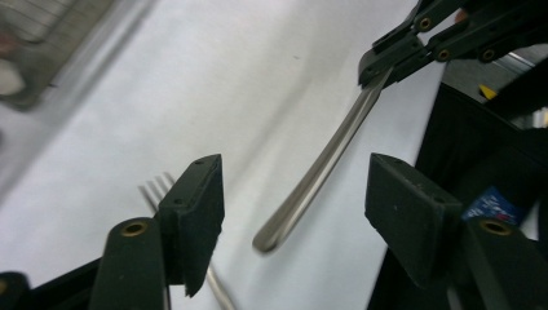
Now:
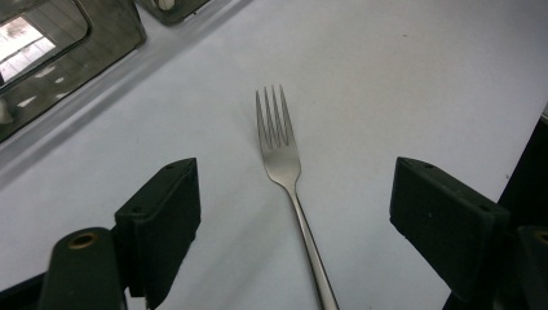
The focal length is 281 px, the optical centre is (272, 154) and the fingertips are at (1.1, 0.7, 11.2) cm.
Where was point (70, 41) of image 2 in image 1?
out of view
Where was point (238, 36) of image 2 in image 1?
[114, 104]
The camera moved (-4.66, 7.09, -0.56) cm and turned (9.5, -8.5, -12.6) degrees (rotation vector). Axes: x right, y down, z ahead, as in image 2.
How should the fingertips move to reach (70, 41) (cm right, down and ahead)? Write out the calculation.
Same point in image 1: out of view, so can't triangulate
Depth by eye ≈ 16.0 cm
Right of the camera ≈ -11.7 cm
Down from the camera ≈ -6.5 cm
Offset = (right, down, depth) − fingertips = (-11.7, -6.5, 16.0) − (1.1, 0.7, 11.2) = (-12.8, -7.2, 4.8) cm
If I closed now, would that point be between the fingertips? no
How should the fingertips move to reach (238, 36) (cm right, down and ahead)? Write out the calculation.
Same point in image 1: (114, 104)
Lens distortion: small
With the camera's turn undone = (114, 104) rotated by (-9.5, 8.5, 12.6) degrees = (176, 127)
Shift in y = 127 − 36 = 91 px
Pixels from centre = 127 − 154 = -27 px
Depth = (focal length × move down − pixels from centre × move ahead) / shift = (281 × 7.09 − (-27) × (-0.56)) / 91 = (1992.29 − 15.12) / 91 = 1977.17 / 91 = 21.7 cm
Right of the camera = (x − centre x) × depth / focal length = (238 − 272) × 21.7 / 281 = -2.6 cm
Down from the camera = (y − centre y) × depth / focal length = (36 − 154) × 21.7 / 281 = -9.1 cm
Offset = (right, down, depth) − fingertips = (-2.6, -9.1, 21.7) − (1.1, 0.7, 11.2) = (-3.7, -9.8, 10.5) cm
If I closed now, would that point be between the fingertips? no
